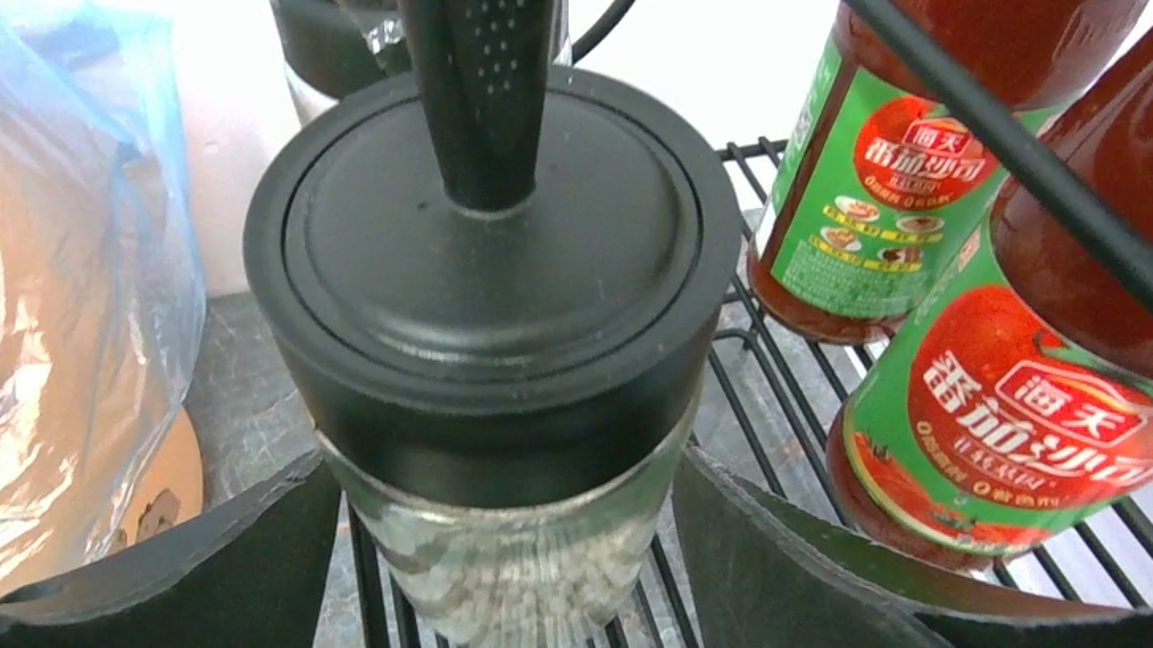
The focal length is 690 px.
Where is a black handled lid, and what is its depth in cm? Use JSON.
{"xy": [488, 281], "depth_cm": 7.8}
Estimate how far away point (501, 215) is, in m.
0.08
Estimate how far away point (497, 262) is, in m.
0.08
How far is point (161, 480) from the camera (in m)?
0.28
